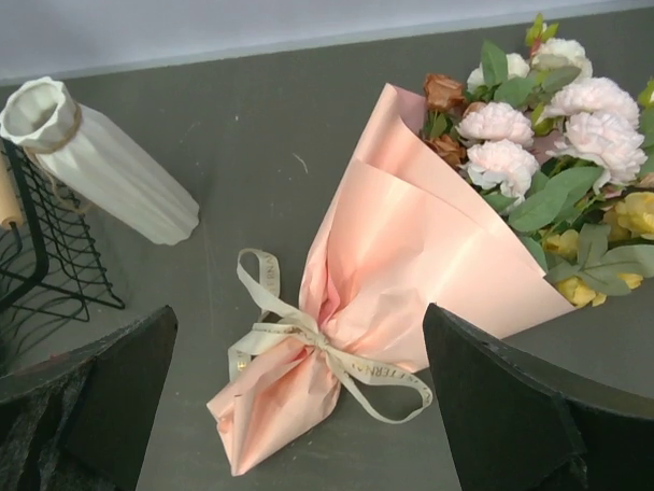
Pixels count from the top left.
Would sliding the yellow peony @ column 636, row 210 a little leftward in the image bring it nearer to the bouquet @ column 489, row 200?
Yes
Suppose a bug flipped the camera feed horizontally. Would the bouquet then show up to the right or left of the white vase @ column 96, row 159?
Left
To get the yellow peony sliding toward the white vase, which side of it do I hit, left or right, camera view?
Right
